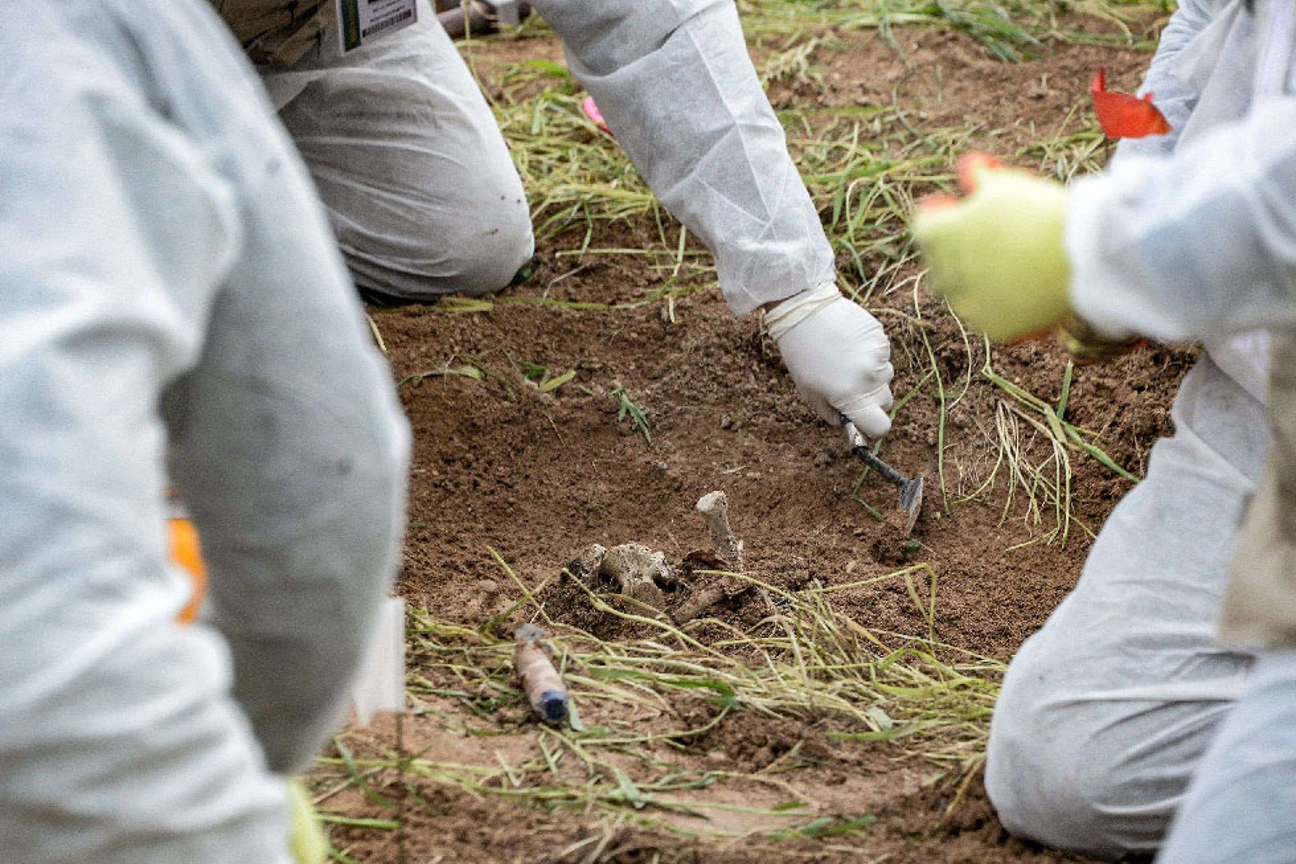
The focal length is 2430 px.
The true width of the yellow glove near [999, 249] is 0.11 m.
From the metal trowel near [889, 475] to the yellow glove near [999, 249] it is 0.76 m.
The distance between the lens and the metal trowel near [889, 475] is 2.09 m.
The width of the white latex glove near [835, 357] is 0.09 m.
